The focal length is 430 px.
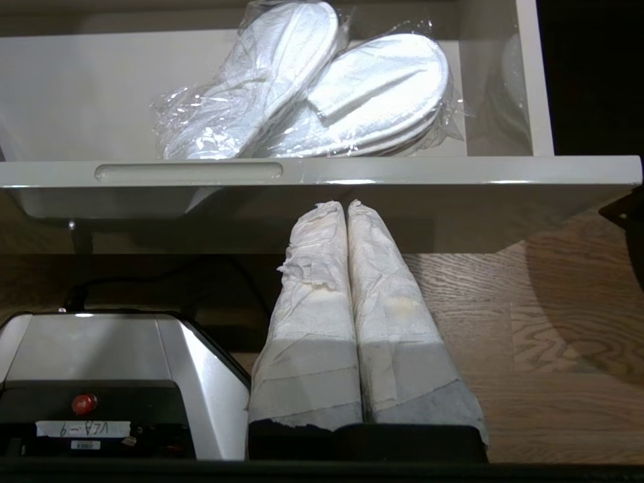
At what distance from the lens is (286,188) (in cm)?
27.6

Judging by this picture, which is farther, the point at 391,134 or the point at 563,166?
the point at 391,134

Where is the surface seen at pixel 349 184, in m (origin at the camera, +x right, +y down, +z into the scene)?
(0.017, -0.036, 0.270)

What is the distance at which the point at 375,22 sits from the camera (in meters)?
0.526

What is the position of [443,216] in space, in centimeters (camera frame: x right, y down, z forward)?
(9.2, -1.9, 33.1)

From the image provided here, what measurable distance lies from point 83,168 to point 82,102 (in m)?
0.303

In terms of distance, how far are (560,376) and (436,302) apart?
26.0cm

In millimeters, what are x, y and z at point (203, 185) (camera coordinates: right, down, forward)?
(-76, -36, 272)

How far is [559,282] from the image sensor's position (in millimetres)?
838

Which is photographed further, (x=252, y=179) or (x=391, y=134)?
(x=391, y=134)

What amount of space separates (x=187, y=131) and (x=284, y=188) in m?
0.174

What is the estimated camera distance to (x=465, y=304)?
82.8 centimetres

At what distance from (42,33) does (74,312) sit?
37.6cm

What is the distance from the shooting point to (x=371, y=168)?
27.1 cm

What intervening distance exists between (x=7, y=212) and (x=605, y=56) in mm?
1138

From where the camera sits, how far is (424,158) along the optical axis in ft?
0.895

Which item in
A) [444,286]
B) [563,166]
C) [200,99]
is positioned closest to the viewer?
[563,166]

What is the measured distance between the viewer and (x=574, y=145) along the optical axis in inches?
35.86

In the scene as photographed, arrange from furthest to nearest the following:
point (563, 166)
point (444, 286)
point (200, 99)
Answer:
point (444, 286)
point (200, 99)
point (563, 166)

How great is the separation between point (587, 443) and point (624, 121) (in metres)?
0.650

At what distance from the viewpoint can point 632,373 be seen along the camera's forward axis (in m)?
0.814

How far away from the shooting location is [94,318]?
1.947ft
